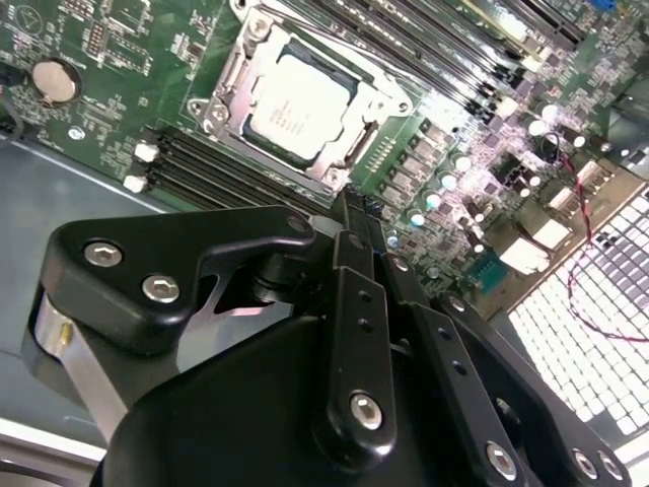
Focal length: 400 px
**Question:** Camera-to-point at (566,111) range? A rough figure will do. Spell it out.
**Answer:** twenty-one centimetres

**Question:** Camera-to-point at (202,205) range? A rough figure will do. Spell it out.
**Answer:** twenty-four centimetres

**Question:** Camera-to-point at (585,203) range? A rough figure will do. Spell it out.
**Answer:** twenty-two centimetres

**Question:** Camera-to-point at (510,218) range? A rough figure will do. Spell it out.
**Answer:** twenty-four centimetres

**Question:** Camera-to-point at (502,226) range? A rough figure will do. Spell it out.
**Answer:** twenty-four centimetres

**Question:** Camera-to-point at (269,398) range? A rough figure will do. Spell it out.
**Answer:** seven centimetres

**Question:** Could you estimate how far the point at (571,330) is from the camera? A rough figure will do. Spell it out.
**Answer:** twenty centimetres

